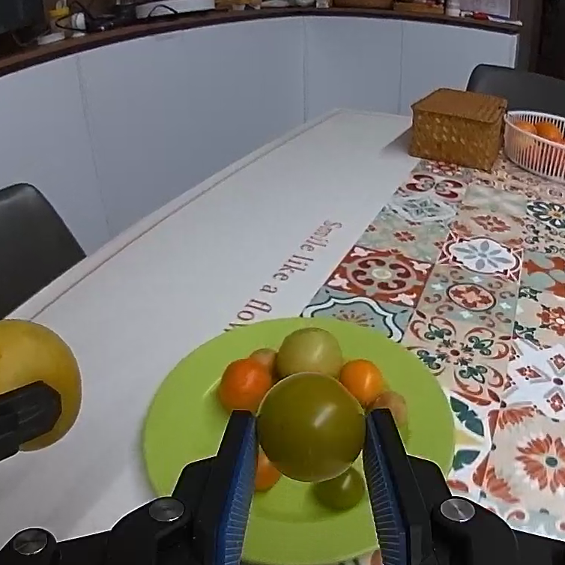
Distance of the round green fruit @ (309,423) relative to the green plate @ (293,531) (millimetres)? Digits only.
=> 181
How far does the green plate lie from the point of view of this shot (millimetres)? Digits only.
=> 256
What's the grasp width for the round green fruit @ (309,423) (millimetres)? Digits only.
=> 29
